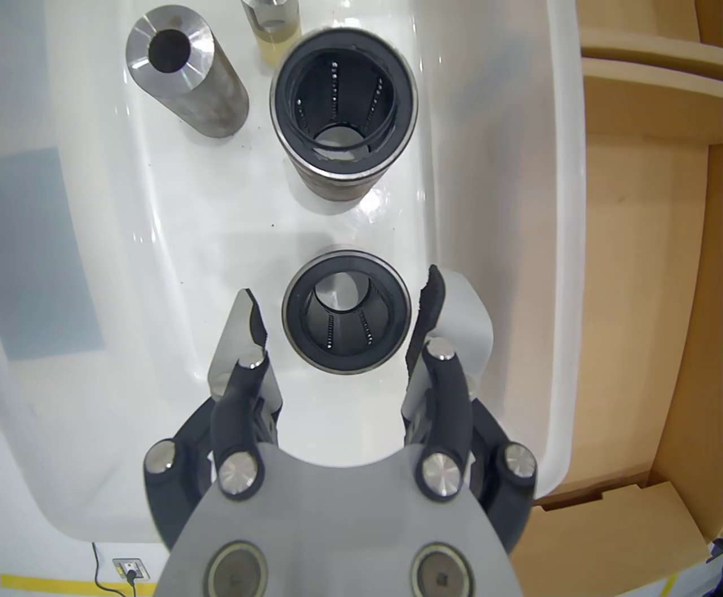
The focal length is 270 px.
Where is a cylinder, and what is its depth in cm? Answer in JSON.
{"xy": [177, 61], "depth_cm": 11.1}
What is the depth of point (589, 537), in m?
0.189
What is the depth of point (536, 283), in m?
0.091
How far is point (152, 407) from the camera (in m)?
0.185
